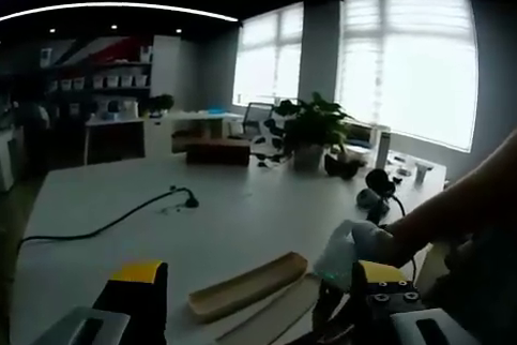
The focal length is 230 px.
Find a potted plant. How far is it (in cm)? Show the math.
Pixel: (313, 129)
Edges: (283, 150), (337, 104)
Size in pixels = sqrt((337 - 283)^2 + (150 - 104)^2) = 71 px
Physical size: about 35.2 cm
Depth = focal length * physical size / size in pixels = 230 * 35.2 / 71 = 114.0 cm
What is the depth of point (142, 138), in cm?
281.8
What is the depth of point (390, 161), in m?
1.42
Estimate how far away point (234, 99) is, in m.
4.78
